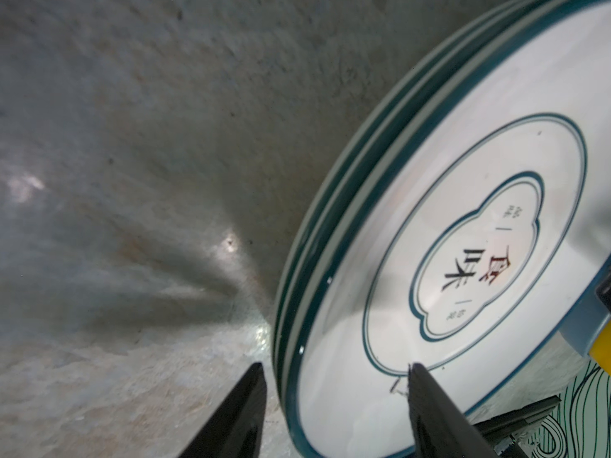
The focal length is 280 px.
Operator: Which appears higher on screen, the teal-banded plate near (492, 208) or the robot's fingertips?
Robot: The teal-banded plate near (492, 208) is higher in the frame.
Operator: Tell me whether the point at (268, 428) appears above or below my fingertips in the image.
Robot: In the image, the point at (268, 428) is below the fingertips.
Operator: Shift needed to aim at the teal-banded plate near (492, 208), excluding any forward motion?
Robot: Roughly 6.6 centimeters right and 3.9 centimeters up.
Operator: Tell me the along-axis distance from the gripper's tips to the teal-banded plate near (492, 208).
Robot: The teal-banded plate near (492, 208) is 4.3 centimeters ahead.
